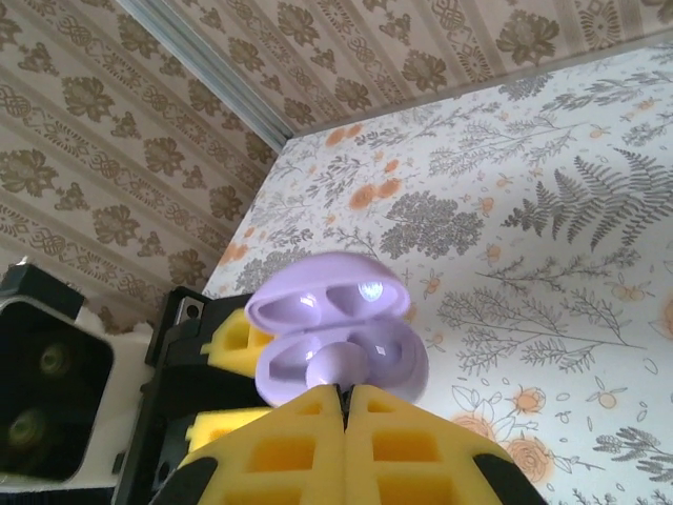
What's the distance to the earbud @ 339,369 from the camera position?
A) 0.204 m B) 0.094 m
B
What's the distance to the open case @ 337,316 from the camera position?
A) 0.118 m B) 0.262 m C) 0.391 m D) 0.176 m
A
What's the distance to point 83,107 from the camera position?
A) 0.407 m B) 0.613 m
B
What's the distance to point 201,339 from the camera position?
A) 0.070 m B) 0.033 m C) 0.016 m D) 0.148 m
D
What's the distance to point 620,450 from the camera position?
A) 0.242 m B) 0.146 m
A
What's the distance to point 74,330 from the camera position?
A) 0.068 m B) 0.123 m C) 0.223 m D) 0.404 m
B
